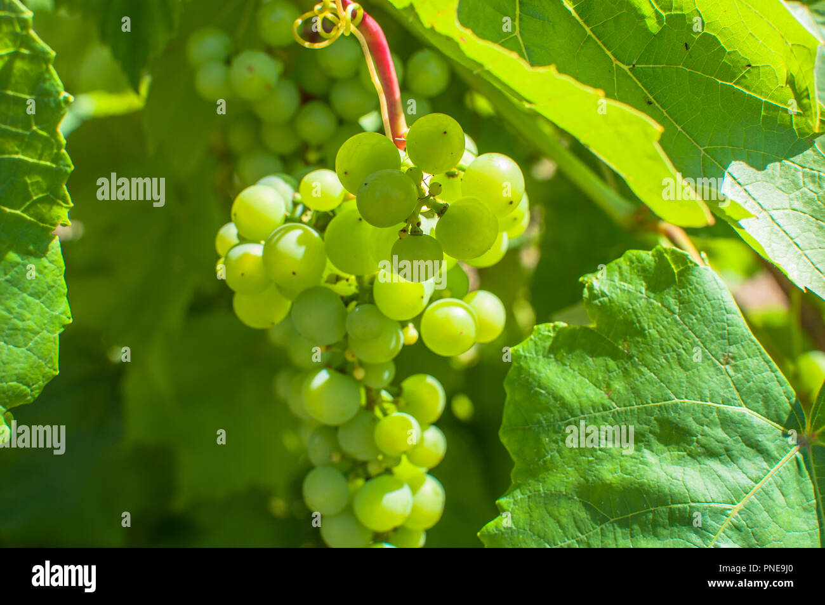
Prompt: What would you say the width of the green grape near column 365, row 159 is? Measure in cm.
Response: 1.5

